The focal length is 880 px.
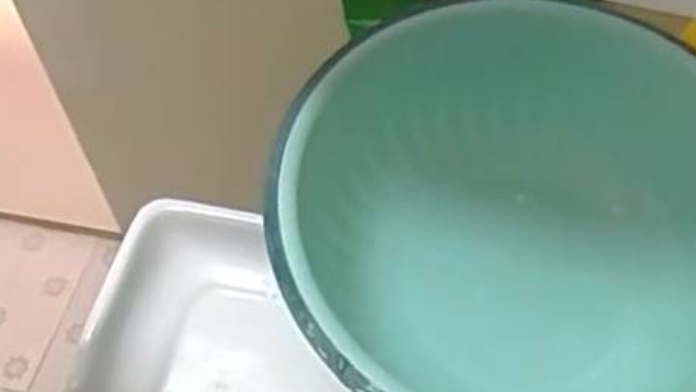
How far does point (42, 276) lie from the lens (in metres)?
1.602

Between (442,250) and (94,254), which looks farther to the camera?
(94,254)

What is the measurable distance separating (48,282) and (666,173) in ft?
4.029

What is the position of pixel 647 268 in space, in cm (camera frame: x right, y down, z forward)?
(22.0, 5.3, 63.3)

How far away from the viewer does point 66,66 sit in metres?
1.038

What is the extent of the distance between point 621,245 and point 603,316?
0.181ft

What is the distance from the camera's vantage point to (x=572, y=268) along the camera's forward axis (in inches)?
25.39

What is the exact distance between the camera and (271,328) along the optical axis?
681mm

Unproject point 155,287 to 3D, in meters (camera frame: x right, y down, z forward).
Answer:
(-0.142, 0.066, 0.684)

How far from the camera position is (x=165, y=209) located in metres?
0.699

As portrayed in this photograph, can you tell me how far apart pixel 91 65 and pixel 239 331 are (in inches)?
18.75

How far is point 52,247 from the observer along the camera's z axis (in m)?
1.621

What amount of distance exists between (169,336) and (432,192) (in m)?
0.221

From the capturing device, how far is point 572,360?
24.29 inches

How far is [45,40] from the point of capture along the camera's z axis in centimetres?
102.1

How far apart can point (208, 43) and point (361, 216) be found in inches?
14.97

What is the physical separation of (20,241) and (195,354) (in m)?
1.058

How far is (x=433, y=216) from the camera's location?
26.18 inches

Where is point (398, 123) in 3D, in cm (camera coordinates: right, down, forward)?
(3.9, -5.5, 65.5)

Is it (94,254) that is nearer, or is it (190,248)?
(190,248)
